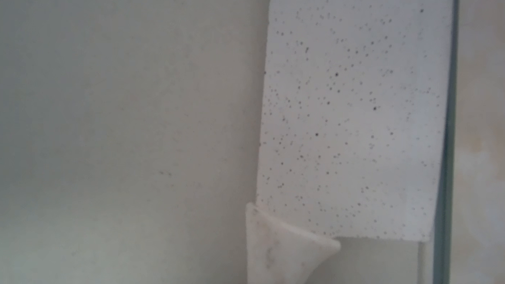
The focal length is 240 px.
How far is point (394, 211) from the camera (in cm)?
9.6
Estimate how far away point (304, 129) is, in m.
0.09
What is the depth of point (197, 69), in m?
0.09
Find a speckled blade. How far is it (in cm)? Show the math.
Location: (360, 15)
Edge pixels: (265, 73), (447, 85)
Size in pixels = sqrt((447 - 265)^2 + (85 - 73)^2) = 182 px
True size: about 7.7 cm
Depth = focal length * true size / size in pixels = 240 * 7.7 / 182 = 10.2 cm
